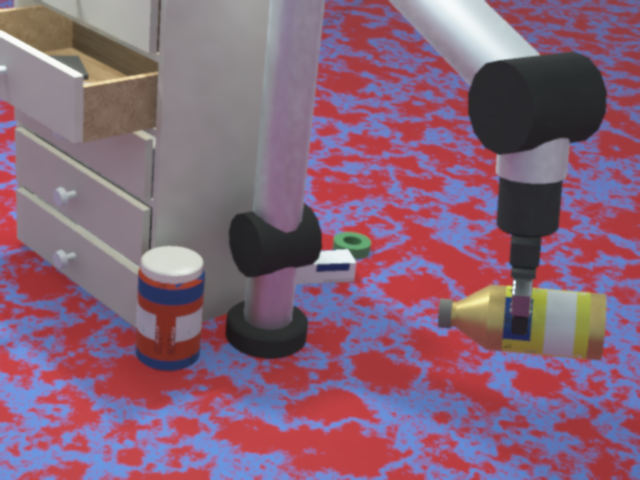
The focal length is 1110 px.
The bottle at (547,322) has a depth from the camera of 1.09 metres.
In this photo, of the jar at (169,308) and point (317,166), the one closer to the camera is the jar at (169,308).
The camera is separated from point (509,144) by 1.03 metres.
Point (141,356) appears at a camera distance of 1.48 metres.
